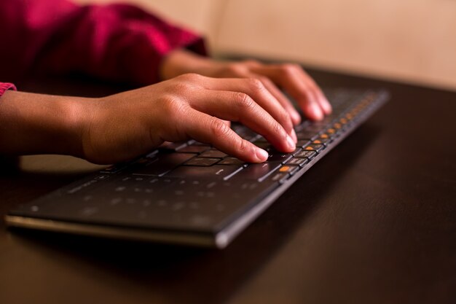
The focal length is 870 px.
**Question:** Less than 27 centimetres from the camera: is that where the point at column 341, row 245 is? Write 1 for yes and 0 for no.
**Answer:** 0

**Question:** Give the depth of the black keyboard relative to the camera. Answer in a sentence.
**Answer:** In camera coordinates, the black keyboard has a depth of 58.0 centimetres.

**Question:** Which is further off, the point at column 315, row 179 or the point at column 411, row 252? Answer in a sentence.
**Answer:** Looking at the point at column 315, row 179 and the point at column 411, row 252, the one further back is the point at column 315, row 179.

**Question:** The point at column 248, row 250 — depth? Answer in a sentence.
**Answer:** Measured from the camera, the point at column 248, row 250 is 54.7 centimetres away.

